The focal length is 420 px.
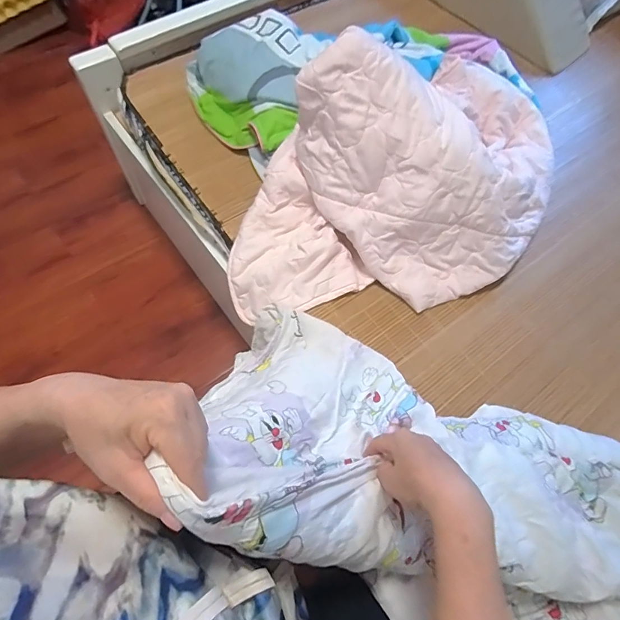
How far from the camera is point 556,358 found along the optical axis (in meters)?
0.790

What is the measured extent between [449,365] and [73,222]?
3.942 ft

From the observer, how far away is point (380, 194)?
0.748 metres

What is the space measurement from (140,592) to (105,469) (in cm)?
8.6

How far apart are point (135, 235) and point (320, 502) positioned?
3.829 feet

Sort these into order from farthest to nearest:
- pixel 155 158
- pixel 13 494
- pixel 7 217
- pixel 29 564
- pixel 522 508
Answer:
pixel 7 217 > pixel 155 158 > pixel 522 508 > pixel 13 494 > pixel 29 564

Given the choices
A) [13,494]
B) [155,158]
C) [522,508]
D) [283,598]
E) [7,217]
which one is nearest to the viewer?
[13,494]

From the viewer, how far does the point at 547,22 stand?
1124mm

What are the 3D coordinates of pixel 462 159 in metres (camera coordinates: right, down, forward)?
(0.260, -0.256, 0.709)

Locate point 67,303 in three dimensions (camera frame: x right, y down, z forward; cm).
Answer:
(-72.6, -1.9, 125.5)

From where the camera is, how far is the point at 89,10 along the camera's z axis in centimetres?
157.1

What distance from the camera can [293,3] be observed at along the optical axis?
46.43 inches

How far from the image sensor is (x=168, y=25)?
3.322 ft

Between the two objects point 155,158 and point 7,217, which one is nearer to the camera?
point 155,158

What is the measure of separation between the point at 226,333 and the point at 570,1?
4.248 feet

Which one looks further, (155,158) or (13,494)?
(155,158)

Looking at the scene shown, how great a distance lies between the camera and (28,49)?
1644 millimetres

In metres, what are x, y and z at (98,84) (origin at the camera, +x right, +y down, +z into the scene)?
(-0.507, -0.540, 1.005)

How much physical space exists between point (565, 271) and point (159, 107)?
3.189ft

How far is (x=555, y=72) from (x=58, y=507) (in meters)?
1.453

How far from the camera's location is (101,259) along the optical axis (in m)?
1.289

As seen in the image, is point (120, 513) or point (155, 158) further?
point (155, 158)

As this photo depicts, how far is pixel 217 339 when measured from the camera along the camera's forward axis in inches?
48.02
